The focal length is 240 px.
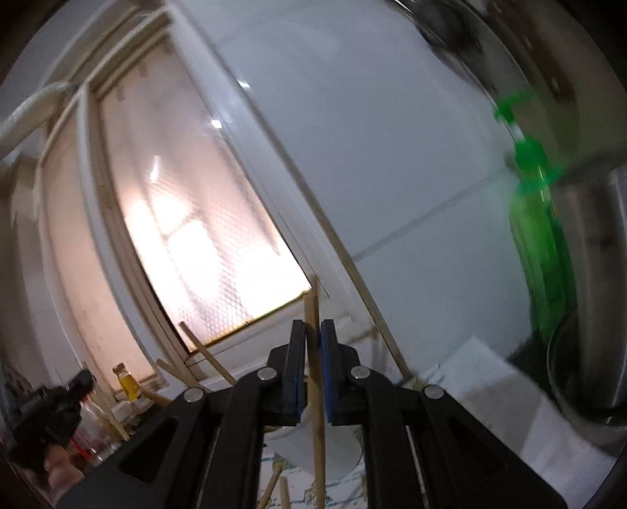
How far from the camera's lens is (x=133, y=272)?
0.386 meters

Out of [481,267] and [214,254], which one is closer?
[481,267]

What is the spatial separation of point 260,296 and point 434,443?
0.412 meters

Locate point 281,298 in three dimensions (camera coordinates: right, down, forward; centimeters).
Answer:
(-5.7, 6.3, 43.4)

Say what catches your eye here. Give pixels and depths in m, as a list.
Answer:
- cup (340, 450): 0.197 m

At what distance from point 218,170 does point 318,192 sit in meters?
0.306

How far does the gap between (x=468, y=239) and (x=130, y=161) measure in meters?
0.718

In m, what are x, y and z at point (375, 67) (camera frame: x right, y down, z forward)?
(0.072, -0.224, 0.197)

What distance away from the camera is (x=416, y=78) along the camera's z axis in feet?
0.635

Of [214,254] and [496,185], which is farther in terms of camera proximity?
[214,254]

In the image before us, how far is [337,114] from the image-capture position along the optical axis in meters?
0.210

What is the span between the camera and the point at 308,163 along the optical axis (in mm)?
220

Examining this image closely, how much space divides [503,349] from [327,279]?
28.9 cm

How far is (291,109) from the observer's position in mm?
213

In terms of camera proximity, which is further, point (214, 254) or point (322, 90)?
point (214, 254)

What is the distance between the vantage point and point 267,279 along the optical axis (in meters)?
0.432

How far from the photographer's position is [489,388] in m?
0.154

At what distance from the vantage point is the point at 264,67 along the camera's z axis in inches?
8.20
